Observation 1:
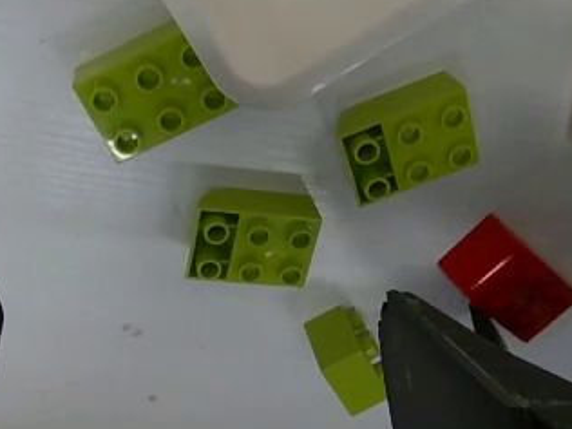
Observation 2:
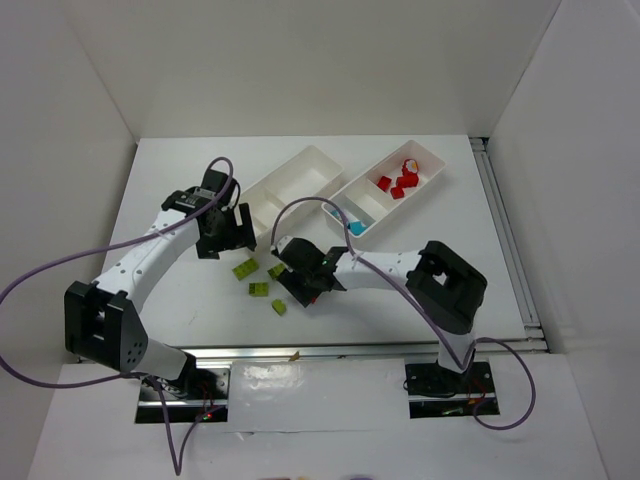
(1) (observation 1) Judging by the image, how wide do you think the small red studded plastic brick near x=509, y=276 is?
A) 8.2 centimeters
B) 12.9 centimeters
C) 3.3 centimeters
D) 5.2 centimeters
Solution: C)
